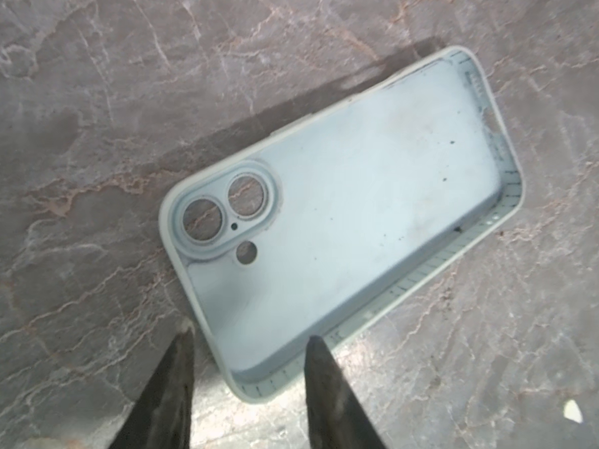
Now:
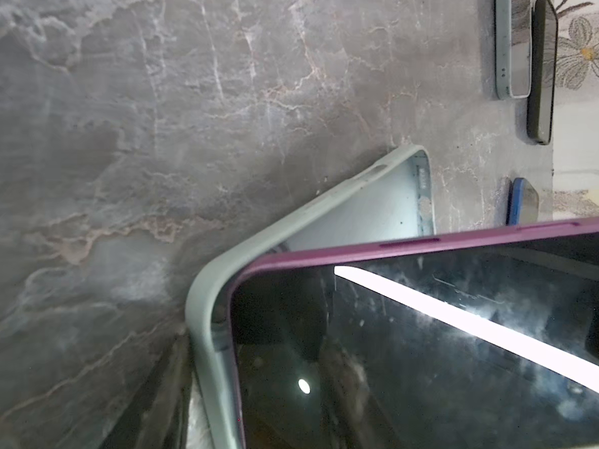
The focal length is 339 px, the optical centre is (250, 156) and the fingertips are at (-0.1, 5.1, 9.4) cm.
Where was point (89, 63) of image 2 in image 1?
[45, 69]
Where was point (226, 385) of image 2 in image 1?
[197, 299]
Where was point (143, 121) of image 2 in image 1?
[97, 101]
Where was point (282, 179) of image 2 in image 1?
[254, 124]
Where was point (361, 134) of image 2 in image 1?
[360, 58]
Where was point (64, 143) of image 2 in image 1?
[37, 130]
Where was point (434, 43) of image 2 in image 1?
out of view
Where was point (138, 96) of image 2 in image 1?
[88, 82]
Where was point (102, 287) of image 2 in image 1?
[86, 232]
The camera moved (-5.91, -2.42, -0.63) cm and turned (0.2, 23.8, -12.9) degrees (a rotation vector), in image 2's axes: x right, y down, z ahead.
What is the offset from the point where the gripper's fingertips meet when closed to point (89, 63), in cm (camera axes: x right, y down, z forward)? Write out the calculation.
Same point in image 1: (45, 69)
Lens distortion: small
Corrected for the turn = (45, 69) rotated by (-0.2, -23.8, 12.9) degrees = (-186, -54)
Parallax in x = -186 - 89 = -275 px
Pixels from centre = -186 - 250 = -436 px
Depth = (focal length * move right - pixels from centre * move ahead) / parallax = (339 * (-5.91) - (-436) * (-0.63)) / (-275) = (-2003.49 - 274.68) / (-275) = -2278.17 / (-275) = 8.3 cm
Right of the camera ≈ -3.9 cm
Down from the camera ≈ -2.1 cm
Offset = (right, down, depth) - fingertips = (-3.9, -2.1, 8.3) - (-0.1, 5.1, 9.4) = (-3.8, -7.2, -1.1) cm
Between the fingers? no
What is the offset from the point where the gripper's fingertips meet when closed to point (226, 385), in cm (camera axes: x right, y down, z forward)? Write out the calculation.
Same point in image 1: (197, 299)
Lens distortion: small
Corrected for the turn = (197, 299) rotated by (-0.2, -23.8, 12.9) degrees = (-7, 292)
Parallax in x = -7 - 226 = -233 px
Pixels from centre = -7 - 250 = -257 px
Depth = (focal length * move right - pixels from centre * move ahead) / parallax = (339 * (-5.91) - (-257) * (-0.63)) / (-233) = (-2003.49 - 161.91) / (-233) = -2165.4 / (-233) = 9.3 cm
Right of the camera ≈ -0.7 cm
Down from the camera ≈ 5.9 cm
Offset = (right, down, depth) - fingertips = (-0.7, 5.9, 9.3) - (-0.1, 5.1, 9.4) = (-0.6, 0.8, -0.1) cm
Between the fingers? yes
